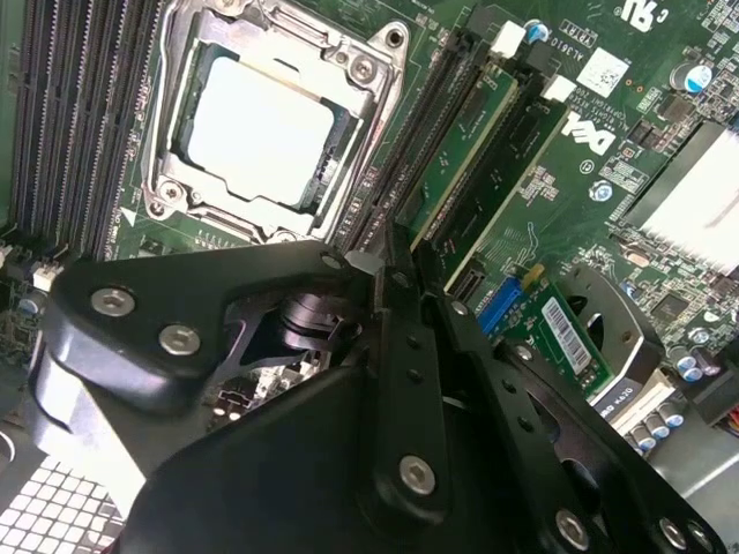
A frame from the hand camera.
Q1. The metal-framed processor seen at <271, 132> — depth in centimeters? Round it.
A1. 16

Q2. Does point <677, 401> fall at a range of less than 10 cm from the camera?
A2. no

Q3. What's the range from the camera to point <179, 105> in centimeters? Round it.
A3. 16

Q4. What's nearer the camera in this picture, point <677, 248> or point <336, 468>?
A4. point <336, 468>

